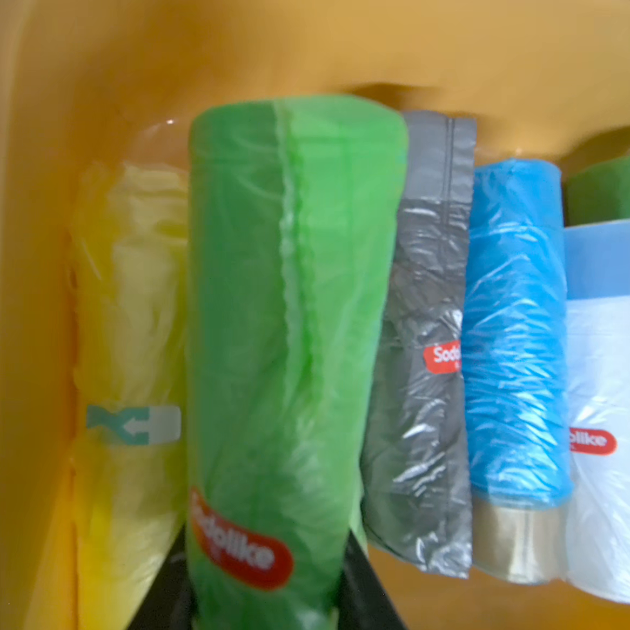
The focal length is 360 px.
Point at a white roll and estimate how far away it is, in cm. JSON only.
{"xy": [619, 565], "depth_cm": 14.5}
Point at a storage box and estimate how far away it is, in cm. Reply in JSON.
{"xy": [583, 82], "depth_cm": 13.6}
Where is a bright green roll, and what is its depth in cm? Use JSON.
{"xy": [299, 165], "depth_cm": 5.6}
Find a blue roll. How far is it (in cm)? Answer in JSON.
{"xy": [515, 334], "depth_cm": 13.4}
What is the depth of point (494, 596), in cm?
17.1
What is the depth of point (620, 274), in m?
0.145
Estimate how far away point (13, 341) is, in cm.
8.3
